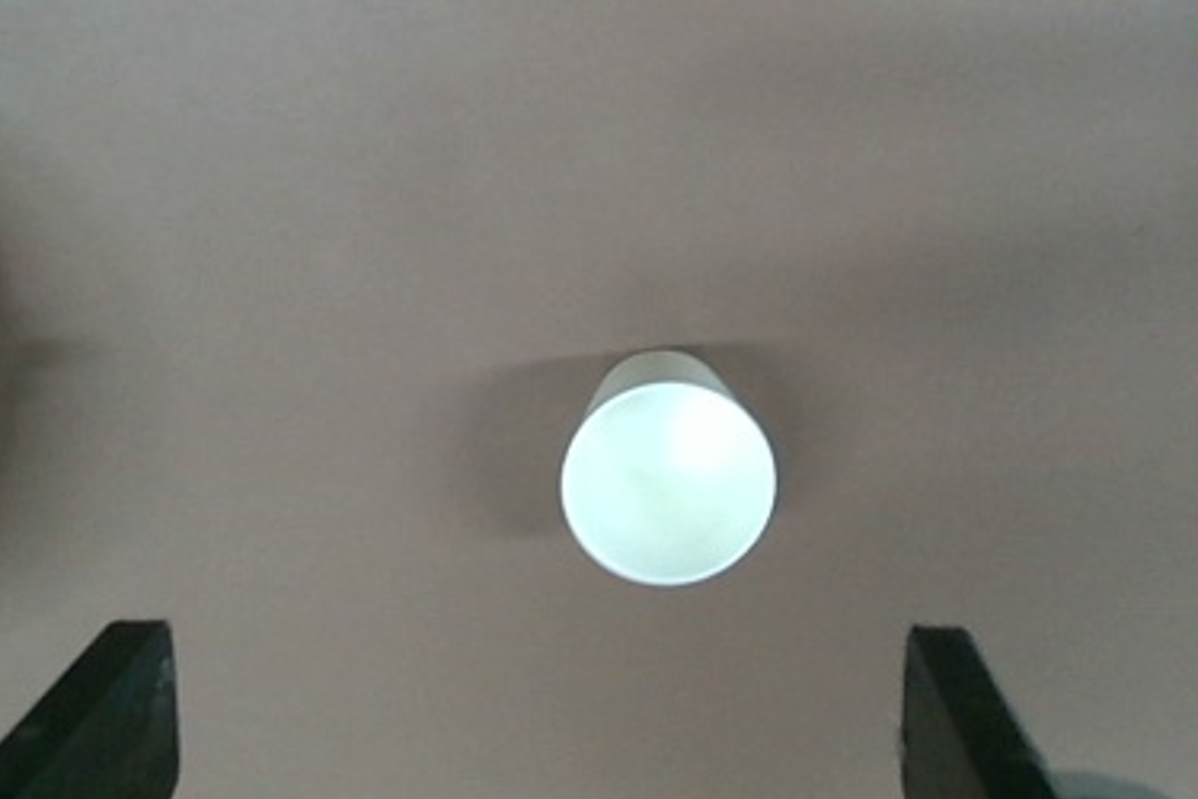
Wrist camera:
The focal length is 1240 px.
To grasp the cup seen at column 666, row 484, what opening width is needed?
Approximately 7.6 centimetres.
